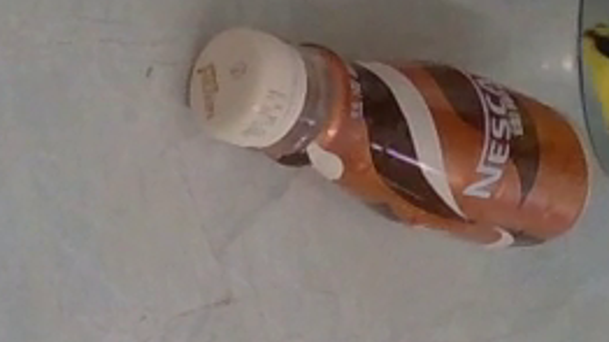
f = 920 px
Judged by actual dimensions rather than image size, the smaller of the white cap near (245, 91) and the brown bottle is the white cap.
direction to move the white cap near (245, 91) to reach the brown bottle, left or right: right
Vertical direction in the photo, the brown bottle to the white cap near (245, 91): up.
